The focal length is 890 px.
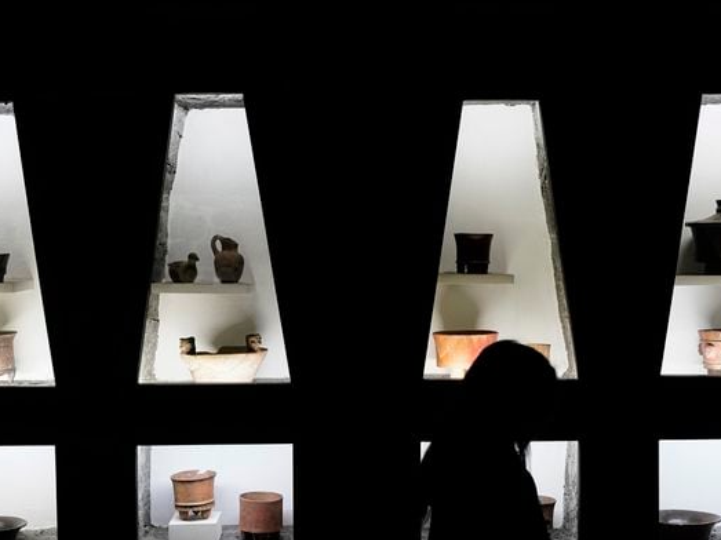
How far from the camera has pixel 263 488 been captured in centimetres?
278

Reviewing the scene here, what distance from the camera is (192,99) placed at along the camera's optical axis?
8.74 ft

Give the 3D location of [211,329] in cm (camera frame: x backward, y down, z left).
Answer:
(-276, 19, 46)

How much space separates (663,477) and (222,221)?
62.4 inches

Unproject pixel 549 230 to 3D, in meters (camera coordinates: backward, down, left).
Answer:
(-2.70, -0.12, -0.58)

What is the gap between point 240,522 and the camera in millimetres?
2637

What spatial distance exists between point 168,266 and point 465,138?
987mm

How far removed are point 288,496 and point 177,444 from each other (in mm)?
461

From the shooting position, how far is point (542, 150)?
2.65m

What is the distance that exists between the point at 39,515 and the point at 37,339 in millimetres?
555

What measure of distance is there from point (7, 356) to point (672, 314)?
2.06m

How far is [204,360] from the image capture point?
258cm

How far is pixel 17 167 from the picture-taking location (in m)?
2.78

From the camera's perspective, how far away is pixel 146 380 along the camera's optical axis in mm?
2694

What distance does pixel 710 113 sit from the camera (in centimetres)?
280

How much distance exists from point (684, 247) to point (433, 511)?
1472 millimetres

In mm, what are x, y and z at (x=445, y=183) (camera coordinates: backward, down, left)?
(-2515, -244, -242)

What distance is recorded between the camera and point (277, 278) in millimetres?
2527
